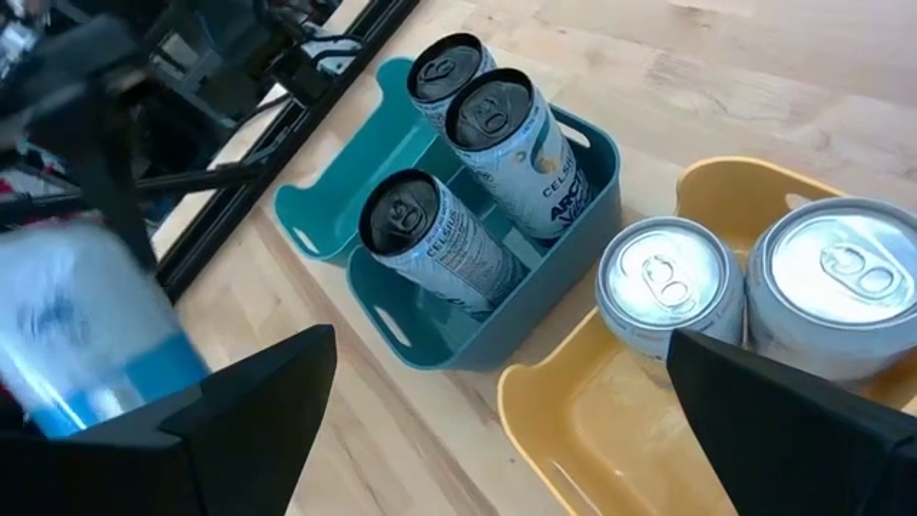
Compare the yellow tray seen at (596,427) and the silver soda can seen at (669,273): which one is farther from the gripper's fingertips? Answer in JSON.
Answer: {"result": "yellow tray"}
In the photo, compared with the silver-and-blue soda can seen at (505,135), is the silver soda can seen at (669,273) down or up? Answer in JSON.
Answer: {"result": "down"}
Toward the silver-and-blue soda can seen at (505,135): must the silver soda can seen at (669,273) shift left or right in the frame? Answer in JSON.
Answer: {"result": "left"}
